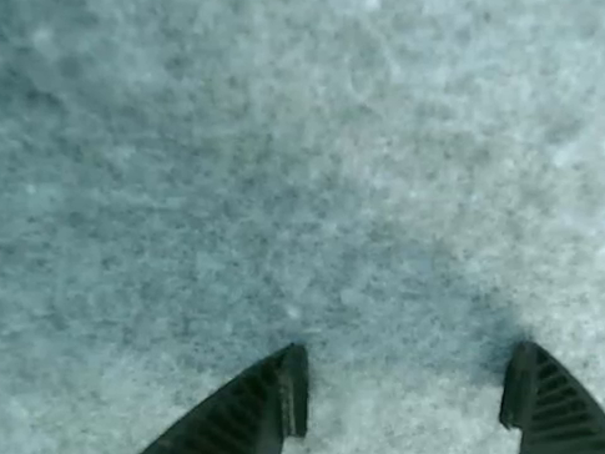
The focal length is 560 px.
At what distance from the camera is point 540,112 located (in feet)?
0.322

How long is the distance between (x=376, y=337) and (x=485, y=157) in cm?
4.2

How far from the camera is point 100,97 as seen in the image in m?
0.106

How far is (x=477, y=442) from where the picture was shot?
0.390ft

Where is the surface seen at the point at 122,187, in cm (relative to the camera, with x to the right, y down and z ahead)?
(-3.4, -0.7, 11.1)

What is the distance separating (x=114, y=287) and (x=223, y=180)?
3.2cm

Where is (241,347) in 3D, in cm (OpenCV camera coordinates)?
(-1.3, 2.5, 11.8)

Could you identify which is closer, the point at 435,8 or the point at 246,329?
the point at 435,8

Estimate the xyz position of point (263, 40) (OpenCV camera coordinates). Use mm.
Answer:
(-7, -32, 101)

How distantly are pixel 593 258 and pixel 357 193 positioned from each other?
0.048 m

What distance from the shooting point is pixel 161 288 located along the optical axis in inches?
4.57

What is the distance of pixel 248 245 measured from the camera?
0.111 meters

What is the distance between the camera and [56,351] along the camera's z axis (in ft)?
0.399

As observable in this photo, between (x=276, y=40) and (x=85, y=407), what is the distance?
0.283 ft

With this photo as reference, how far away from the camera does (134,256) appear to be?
0.115m

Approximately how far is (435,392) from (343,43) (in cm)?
7.3

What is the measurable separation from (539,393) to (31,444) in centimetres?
10.8

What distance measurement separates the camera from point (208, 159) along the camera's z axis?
10.7 cm

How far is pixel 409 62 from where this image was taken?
0.324 feet
